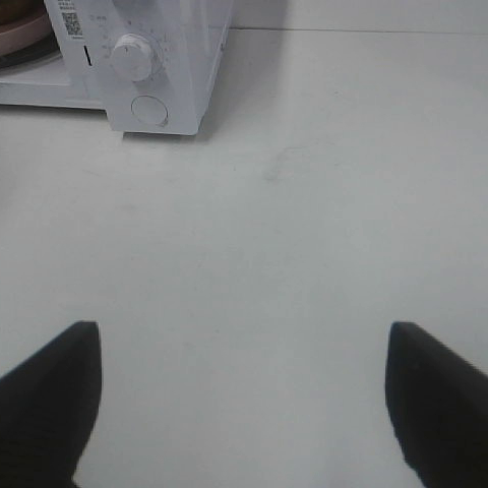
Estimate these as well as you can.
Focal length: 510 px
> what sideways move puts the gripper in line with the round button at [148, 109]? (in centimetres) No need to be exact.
left by 9cm
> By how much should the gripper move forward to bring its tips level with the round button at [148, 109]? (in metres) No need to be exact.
0.41m
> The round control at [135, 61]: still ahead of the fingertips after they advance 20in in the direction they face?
no
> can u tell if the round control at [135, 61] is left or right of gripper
left
